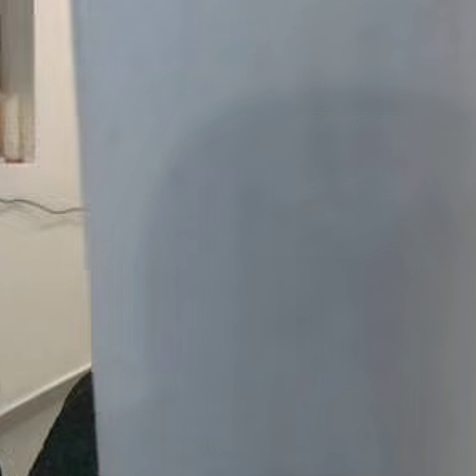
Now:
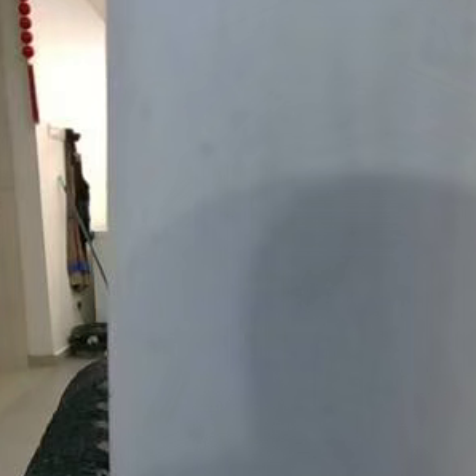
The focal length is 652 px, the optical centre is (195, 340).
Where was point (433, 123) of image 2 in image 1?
out of view
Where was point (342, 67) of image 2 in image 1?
out of view
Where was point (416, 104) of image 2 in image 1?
out of view
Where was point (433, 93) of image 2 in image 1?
out of view
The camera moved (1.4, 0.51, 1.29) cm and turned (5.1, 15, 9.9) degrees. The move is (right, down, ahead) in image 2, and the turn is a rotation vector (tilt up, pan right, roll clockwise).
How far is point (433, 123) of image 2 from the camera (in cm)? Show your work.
Match in image 1: out of view, so can't triangulate
Depth by eye ≈ 5.4 cm
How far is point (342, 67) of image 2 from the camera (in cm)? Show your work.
Match in image 1: out of view, so can't triangulate
Depth by eye ≈ 5.3 cm
